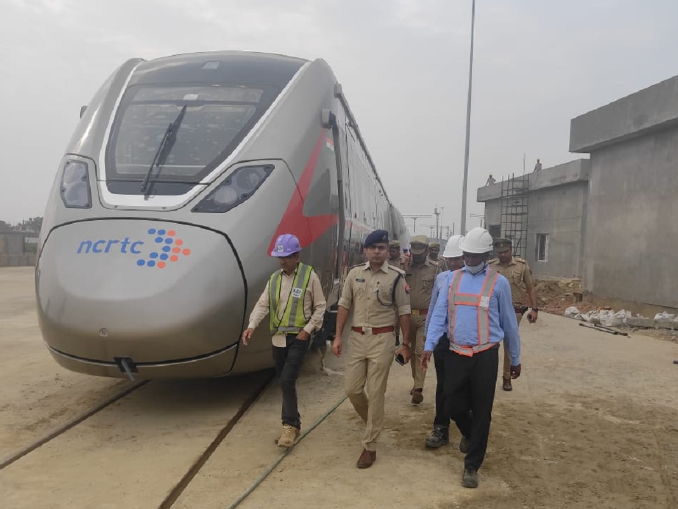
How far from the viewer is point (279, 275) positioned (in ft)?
15.2

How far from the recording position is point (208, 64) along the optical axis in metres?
6.21

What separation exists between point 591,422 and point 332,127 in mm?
3887

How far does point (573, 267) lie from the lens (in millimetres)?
19870

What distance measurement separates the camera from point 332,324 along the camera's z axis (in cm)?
632

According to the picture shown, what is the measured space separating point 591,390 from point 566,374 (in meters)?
0.94

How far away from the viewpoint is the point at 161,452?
436 centimetres

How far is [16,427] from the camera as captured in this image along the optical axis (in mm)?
4941

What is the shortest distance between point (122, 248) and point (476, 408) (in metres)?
2.88

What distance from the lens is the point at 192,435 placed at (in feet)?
15.6

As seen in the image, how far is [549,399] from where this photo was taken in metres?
6.29

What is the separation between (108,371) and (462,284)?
2.83 m

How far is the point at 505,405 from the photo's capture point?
5.93m

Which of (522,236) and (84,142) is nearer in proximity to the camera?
(84,142)

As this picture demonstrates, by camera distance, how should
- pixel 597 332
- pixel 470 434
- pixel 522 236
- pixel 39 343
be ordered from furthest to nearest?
pixel 522 236
pixel 597 332
pixel 39 343
pixel 470 434

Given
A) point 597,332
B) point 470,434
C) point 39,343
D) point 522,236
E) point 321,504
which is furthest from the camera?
point 522,236

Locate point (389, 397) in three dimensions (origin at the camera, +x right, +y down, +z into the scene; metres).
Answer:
(0.53, 1.49, 6.17)

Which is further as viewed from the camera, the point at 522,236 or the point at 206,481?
the point at 522,236

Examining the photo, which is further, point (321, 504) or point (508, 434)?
point (508, 434)

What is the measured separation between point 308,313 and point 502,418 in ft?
7.34

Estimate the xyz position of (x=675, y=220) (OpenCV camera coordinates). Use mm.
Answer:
(7363, -745, 12910)

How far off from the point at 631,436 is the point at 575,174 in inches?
627

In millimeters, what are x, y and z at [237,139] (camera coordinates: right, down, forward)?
(-928, -1059, 5420)
